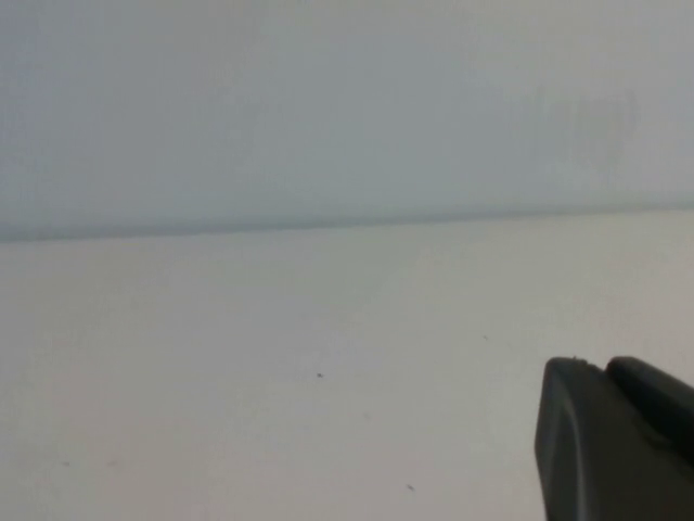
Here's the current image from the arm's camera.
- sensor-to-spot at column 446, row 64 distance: 66 cm.
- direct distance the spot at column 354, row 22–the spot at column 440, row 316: 29 cm.
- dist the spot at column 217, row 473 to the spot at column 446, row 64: 46 cm.
